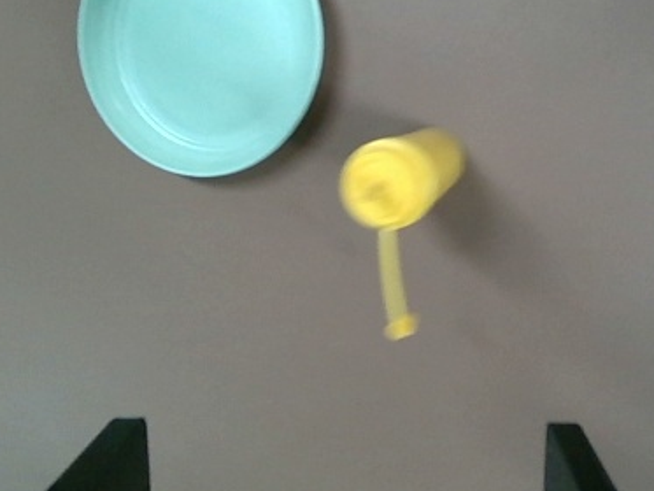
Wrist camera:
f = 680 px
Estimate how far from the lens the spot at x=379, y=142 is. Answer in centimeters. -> 35.2 cm.
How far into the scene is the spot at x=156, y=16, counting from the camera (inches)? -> Depth: 20.6 in.
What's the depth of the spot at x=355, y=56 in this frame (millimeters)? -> That's 481 mm.
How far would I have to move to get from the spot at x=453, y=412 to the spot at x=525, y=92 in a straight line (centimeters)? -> I get 24.2 cm.
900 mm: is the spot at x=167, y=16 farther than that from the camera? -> no
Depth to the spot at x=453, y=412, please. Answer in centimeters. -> The spot at x=453, y=412 sits about 51.2 cm away.
